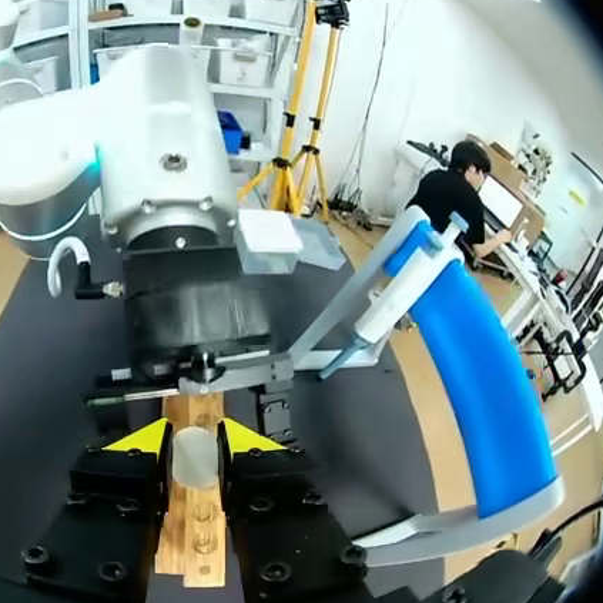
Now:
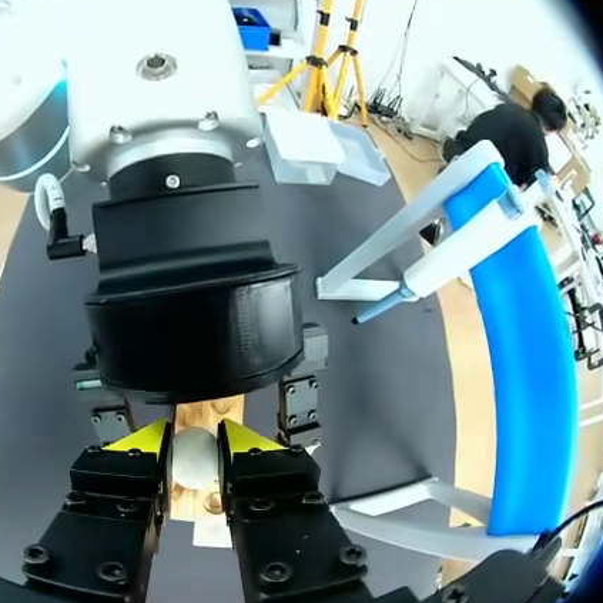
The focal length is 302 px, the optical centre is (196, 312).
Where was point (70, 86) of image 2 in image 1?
[110, 167]
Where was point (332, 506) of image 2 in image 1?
hidden
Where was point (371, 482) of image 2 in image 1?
[354, 525]
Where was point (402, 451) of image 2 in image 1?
[381, 495]
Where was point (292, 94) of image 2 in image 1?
[259, 197]
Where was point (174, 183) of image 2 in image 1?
[182, 243]
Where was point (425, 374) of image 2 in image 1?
[391, 425]
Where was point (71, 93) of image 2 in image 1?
[112, 172]
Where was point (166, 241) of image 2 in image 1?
[177, 279]
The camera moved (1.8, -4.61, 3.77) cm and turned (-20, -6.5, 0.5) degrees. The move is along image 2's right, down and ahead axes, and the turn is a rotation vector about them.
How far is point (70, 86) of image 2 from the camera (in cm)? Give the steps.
Match in image 1: (110, 167)
Lens distortion: too large to triangulate
Depth ≈ 9.8 cm
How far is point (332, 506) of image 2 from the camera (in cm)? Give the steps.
Match in image 1: hidden, so can't triangulate
Depth ≈ 26.8 cm
